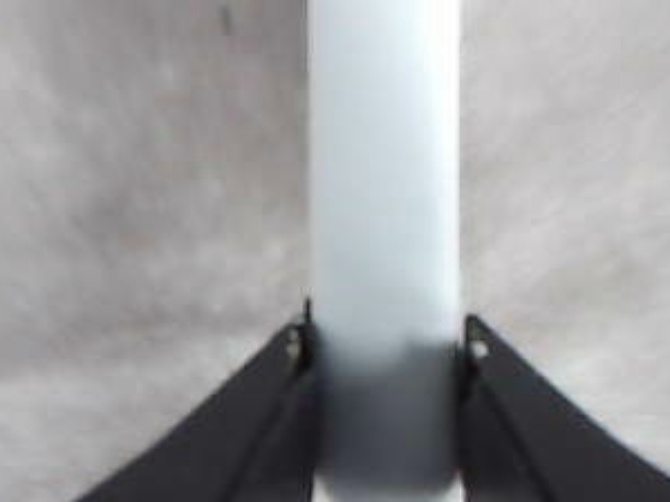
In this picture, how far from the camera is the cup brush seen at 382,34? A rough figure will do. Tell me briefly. I'd say 0.11 m.
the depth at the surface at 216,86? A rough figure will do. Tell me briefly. That's 0.26 m.
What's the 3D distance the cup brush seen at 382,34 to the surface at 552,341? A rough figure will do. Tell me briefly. My estimate is 0.16 m.
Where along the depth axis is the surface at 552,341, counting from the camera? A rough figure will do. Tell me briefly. The camera is 0.26 m from the surface at 552,341.
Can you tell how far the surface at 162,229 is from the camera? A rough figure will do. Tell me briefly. 0.25 m, roughly.
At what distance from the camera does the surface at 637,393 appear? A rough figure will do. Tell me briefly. The camera is 0.26 m from the surface at 637,393.
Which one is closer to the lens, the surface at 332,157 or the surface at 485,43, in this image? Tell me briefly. Closer: the surface at 332,157
